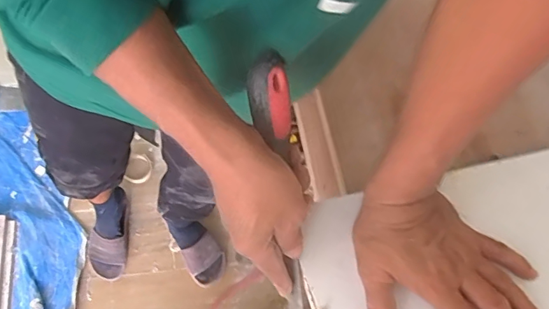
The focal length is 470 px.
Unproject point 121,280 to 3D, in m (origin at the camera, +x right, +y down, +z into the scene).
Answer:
(-0.397, 0.326, 1.133)

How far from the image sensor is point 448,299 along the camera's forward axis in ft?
1.273

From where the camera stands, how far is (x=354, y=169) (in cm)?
49.0

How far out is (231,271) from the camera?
3.888 feet

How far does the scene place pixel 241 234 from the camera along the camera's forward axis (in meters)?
0.356

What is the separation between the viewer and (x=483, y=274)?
1.349 feet

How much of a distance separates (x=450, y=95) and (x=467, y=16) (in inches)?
2.03

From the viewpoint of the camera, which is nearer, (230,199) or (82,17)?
(82,17)

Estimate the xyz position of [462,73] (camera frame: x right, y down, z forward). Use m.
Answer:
(0.111, -0.047, 0.325)

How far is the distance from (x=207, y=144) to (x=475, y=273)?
246 mm

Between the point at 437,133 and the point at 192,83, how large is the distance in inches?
6.89

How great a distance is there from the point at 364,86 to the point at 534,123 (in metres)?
0.172

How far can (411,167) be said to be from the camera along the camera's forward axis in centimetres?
38.3

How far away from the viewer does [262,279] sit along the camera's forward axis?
1.184 meters

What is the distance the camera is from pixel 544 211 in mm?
473

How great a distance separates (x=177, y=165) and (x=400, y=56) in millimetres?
383

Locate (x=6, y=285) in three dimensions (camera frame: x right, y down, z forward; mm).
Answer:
(-682, 330, 1061)

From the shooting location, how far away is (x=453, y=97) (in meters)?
0.337

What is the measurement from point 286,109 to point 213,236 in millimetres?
885
